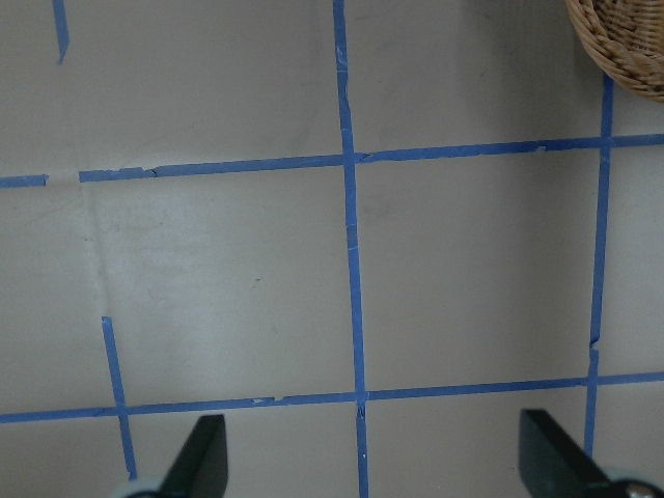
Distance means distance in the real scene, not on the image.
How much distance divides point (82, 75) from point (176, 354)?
271mm

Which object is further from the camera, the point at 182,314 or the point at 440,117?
the point at 182,314

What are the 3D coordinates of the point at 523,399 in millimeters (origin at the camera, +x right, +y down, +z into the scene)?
(193, 154, 492)

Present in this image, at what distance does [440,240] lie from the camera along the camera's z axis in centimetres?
45.6

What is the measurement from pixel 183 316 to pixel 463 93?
0.334 meters

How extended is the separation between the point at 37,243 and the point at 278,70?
0.913 ft

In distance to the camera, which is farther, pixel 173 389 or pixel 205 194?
pixel 173 389

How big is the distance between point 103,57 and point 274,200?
0.633 feet

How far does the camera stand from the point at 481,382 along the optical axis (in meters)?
0.487

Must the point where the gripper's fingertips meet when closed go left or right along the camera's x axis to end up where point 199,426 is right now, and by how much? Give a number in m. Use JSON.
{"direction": "left", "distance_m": 0.050}

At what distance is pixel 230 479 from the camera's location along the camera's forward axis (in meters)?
0.508

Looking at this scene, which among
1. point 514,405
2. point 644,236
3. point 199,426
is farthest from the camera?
point 514,405

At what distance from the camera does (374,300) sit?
0.468 m

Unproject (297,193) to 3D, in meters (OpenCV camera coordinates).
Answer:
(-0.034, -0.051, 0.446)

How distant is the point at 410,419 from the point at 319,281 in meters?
0.174

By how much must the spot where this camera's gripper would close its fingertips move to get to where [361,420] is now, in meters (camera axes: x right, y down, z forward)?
(0.016, 0.118, 0.335)

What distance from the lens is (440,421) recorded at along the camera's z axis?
49.6 centimetres

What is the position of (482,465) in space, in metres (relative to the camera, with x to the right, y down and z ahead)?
(0.156, 0.227, 0.507)

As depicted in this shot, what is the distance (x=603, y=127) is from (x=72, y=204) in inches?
19.36

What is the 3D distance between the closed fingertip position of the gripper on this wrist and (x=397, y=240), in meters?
0.307

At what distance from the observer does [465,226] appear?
0.454m

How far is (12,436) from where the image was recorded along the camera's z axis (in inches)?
19.56

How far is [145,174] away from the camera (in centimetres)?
44.1

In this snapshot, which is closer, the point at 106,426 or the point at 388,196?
the point at 388,196

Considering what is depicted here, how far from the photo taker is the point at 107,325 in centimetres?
47.1

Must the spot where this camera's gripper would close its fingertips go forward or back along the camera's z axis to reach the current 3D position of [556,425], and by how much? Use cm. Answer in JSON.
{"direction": "back", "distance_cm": 2.8}

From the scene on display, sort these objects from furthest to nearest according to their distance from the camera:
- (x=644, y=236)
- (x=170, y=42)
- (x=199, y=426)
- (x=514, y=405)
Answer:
(x=514, y=405) → (x=644, y=236) → (x=170, y=42) → (x=199, y=426)
